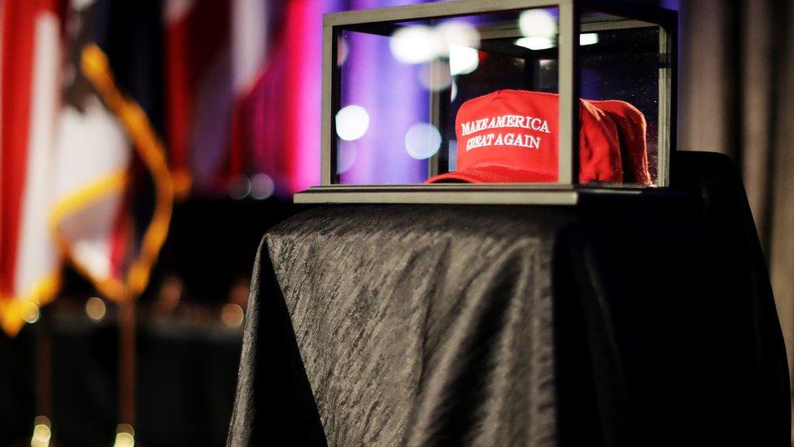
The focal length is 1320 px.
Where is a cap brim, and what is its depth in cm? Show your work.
Pixel: (493, 175)
Endpoints: (425, 181), (556, 177)
Size in the image = √((556 − 425)² + (181 − 177)²) = 131 px
True size ≈ 15.2 cm
Depth = focal length × true size / size in the image = 1320 × 15.2 / 131 = 153.2 cm
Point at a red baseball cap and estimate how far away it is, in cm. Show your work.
Pixel: (529, 140)
Endpoints: (457, 138), (618, 143)
Size in the image = √((618 − 457)² + (143 − 138)²) = 161 px
True size ≈ 18.8 cm
Depth = focal length × true size / size in the image = 1320 × 18.8 / 161 = 154.1 cm
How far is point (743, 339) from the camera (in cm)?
151.8
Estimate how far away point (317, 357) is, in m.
1.508
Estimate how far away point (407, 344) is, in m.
1.412
